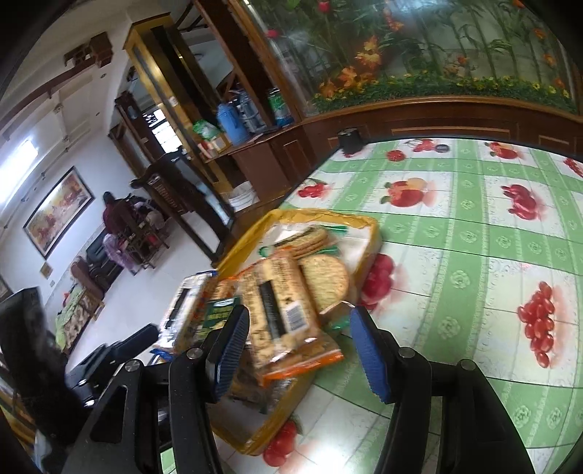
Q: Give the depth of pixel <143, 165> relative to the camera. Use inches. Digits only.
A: 136.6
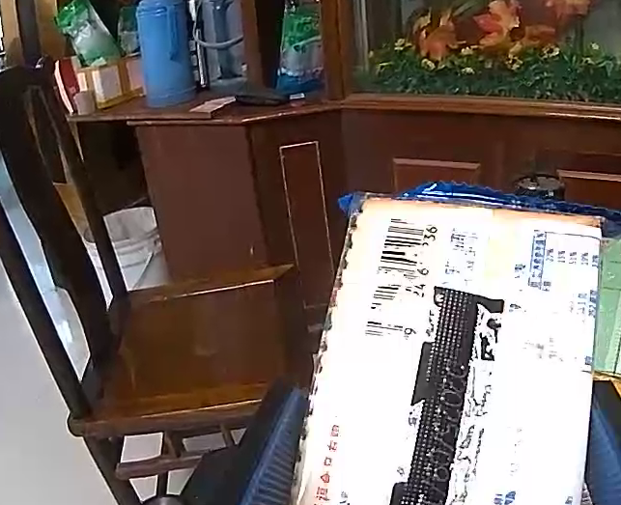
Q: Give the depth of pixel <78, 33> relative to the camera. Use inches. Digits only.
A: 67.9
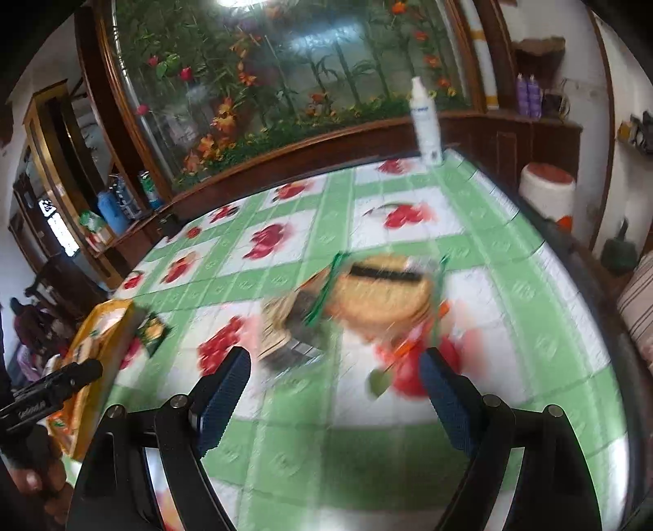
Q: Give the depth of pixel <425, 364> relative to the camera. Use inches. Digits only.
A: 4.0
